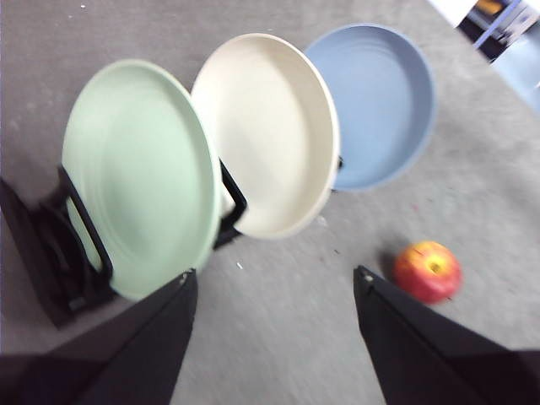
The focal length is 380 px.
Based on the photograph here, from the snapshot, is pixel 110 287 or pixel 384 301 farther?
pixel 110 287

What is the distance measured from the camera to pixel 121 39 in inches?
21.96

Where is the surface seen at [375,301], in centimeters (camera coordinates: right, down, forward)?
(2.9, 2.9, 11.2)

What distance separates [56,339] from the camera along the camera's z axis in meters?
0.35

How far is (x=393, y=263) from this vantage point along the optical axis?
1.658 ft

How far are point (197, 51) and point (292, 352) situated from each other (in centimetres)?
45.5

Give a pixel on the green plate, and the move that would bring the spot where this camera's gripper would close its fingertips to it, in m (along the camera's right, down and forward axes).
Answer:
(140, 173), offset (-0.124, -0.057, 0.227)

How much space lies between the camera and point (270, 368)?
0.39 metres

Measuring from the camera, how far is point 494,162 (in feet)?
2.22

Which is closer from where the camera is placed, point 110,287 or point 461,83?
point 110,287

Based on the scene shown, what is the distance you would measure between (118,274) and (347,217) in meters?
0.30

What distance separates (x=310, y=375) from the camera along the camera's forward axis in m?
0.40

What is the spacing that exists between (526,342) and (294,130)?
1.404ft

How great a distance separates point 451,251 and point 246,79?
37.3cm

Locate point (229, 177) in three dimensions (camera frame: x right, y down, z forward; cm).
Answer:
(-4.7, -2.5, 38.0)

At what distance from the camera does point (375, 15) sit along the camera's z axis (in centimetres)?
80.7

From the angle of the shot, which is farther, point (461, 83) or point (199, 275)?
point (461, 83)

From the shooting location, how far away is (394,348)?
0.335 ft
